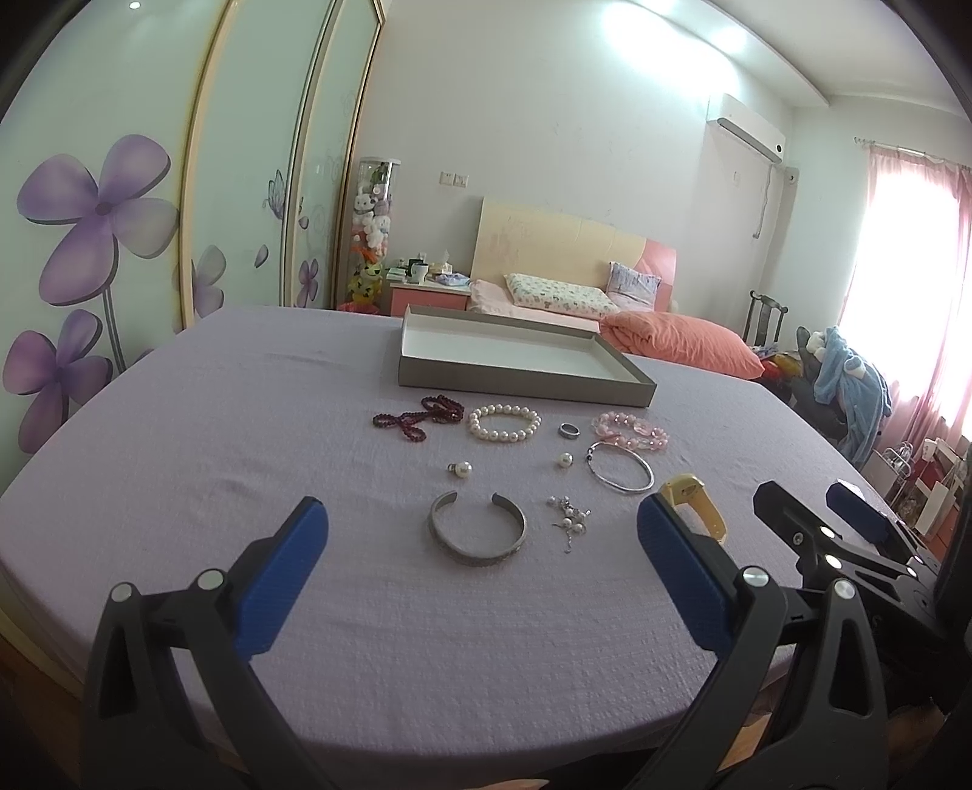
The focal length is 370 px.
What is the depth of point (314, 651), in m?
0.14
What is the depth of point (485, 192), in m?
2.14
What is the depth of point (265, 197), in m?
1.06
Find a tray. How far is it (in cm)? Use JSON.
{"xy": [522, 378], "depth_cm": 41.7}
